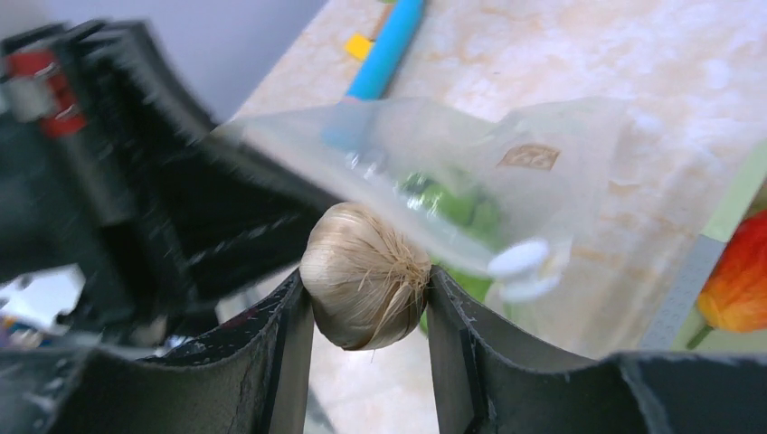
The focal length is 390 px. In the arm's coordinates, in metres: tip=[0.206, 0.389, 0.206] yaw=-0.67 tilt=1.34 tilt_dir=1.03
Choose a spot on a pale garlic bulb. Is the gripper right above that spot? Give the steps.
Pale garlic bulb: pixel (362, 276)
Where the gripper would land: (373, 273)
Offset right in the image: about 0.010 m (as if seen from straight overhead; perspective puts the point's pixel left of the landing spot)
Offset up in the image: about -0.009 m
Image right, in the arm's axes = (cos(yaw), sin(yaw)) = (cos(-0.67), sin(-0.67)) = (0.784, -0.621)
Image up, in the arm's axes = (-sin(yaw), cos(yaw)) = (0.621, 0.784)
Move = offset right * image right + offset up * image up = 0.010 * (0.784, -0.621) + (-0.009) * (0.621, 0.784) = (0.002, -0.013) m
Goal = tip + move = (0.206, 0.389) + (0.002, -0.013) = (0.208, 0.376) m
Length of the move = sqrt(0.002^2 + (-0.013)^2) = 0.013 m
Lined up (within 0.02 m)? 0.013 < 0.02, so yes
